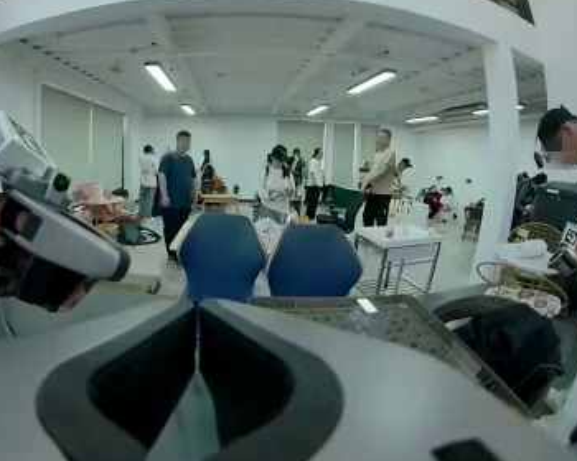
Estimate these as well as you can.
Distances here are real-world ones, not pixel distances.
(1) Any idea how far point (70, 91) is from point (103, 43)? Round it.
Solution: 1.3 m.
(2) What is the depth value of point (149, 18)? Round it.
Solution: 1.5 m.
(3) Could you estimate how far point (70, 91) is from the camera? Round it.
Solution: 2.5 m.
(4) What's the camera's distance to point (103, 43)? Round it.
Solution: 1.9 m.
